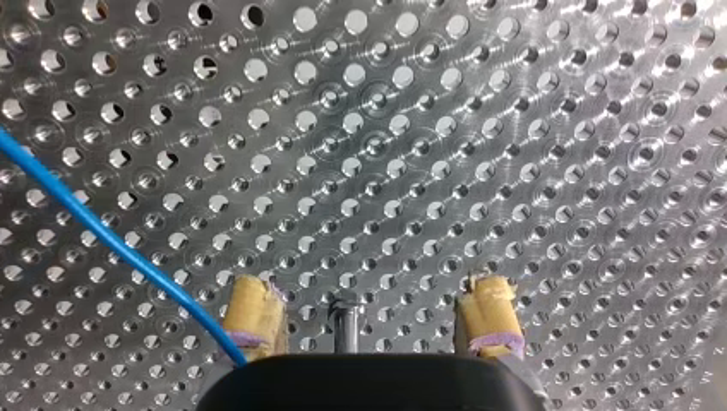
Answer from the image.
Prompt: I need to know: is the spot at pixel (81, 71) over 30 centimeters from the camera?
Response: No

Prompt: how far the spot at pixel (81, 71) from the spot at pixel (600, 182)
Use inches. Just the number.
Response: 8.9

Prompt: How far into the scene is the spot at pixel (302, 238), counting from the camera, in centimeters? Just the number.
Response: 24.3

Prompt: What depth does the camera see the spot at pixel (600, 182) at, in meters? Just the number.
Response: 0.235

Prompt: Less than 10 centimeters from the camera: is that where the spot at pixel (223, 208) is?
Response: No

